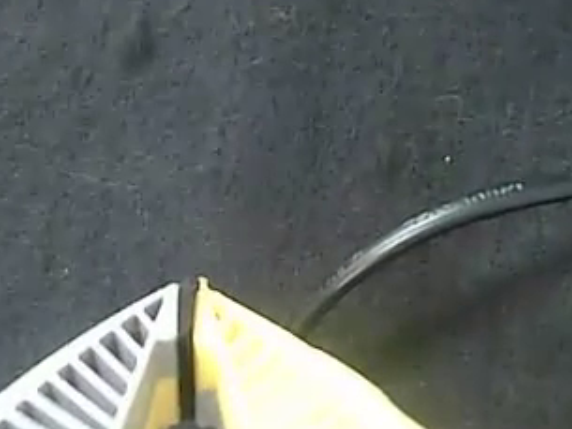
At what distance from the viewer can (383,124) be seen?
162 millimetres

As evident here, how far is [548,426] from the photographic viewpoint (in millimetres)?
145

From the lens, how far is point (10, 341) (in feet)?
0.547

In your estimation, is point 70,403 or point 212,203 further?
point 212,203

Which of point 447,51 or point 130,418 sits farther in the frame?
point 447,51

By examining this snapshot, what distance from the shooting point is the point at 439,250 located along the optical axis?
155 mm

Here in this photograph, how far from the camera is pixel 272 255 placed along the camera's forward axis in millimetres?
160

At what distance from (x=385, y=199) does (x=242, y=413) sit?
6.6 centimetres

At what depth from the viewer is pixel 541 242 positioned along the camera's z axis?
15.2cm

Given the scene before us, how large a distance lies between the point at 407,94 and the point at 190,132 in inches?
1.70

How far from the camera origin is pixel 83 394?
0.104 meters

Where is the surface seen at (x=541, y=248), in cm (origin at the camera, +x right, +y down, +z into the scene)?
(4.4, 0.6, 15.2)

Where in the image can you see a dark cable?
(550, 193)

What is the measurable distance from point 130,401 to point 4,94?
4.00 inches

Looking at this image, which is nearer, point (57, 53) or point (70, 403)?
point (70, 403)

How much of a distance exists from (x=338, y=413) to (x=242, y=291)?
0.202ft

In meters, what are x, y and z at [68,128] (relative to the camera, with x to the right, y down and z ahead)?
(-0.045, -0.018, 0.175)

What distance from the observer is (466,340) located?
15.1 cm
